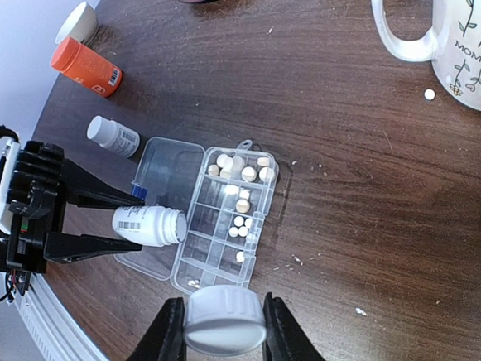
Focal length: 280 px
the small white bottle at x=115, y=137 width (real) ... 1.3 inches
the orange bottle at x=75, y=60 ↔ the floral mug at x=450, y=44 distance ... 16.3 inches
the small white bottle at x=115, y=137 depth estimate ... 11.9 inches
